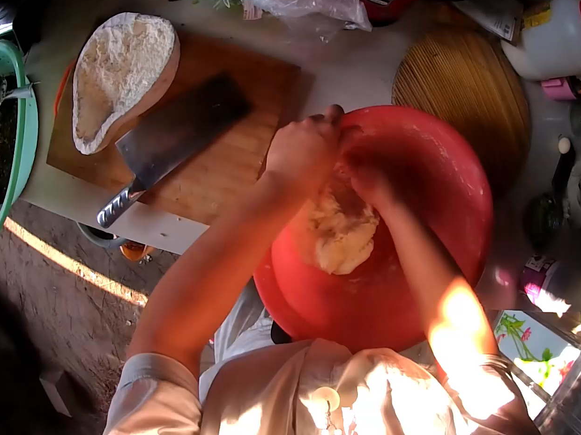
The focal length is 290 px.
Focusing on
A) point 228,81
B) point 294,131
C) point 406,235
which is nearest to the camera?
point 294,131

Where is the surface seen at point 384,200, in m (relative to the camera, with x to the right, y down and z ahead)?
(0.117, -0.021, 0.346)

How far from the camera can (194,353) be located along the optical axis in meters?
0.23

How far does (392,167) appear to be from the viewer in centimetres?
46.2

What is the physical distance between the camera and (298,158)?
0.958 feet

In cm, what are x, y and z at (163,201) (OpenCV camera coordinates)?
(-20.2, -2.4, 42.2)

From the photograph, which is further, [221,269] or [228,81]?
[228,81]

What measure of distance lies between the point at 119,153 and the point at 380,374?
17.99 inches

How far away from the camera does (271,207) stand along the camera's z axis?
291mm

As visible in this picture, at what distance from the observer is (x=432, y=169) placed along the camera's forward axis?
41.7 cm

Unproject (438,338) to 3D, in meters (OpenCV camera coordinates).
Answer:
(0.165, 0.139, 0.273)

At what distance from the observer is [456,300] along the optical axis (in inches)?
10.64

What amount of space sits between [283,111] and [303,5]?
16.9 centimetres

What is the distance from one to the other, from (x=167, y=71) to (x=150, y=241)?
0.912 ft

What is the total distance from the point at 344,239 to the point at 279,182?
136 millimetres

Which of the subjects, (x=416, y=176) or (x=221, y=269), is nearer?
(x=221, y=269)

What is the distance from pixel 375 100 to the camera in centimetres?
45.3

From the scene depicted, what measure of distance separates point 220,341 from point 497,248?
0.66 metres

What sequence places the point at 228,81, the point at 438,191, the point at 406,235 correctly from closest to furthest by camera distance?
1. the point at 406,235
2. the point at 228,81
3. the point at 438,191

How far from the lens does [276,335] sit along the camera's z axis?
0.41 metres

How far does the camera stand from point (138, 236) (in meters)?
0.44

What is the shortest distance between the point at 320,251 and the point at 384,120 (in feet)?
0.63

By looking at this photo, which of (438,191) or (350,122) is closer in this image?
(350,122)
